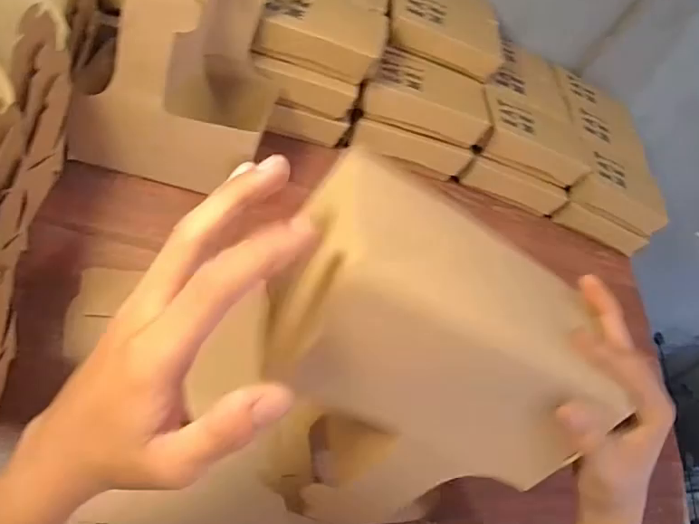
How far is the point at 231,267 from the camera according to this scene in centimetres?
20.1

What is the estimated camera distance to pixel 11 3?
0.346m

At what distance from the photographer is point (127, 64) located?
1.313 feet

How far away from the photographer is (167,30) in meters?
0.384

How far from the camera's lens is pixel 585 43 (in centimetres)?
74.8

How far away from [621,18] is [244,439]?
811mm

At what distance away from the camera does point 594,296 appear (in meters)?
0.307

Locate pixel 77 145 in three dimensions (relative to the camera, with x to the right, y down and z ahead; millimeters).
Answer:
(-255, -112, 472)

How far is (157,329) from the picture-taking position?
19.8cm

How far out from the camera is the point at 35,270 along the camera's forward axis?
43.6 centimetres

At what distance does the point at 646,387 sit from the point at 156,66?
41.6 centimetres

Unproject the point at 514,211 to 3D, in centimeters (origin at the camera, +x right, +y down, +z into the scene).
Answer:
(21.6, -6.6, 70.5)

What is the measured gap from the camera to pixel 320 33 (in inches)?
20.16

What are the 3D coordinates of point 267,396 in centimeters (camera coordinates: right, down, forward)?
(-3.0, 4.9, 19.6)
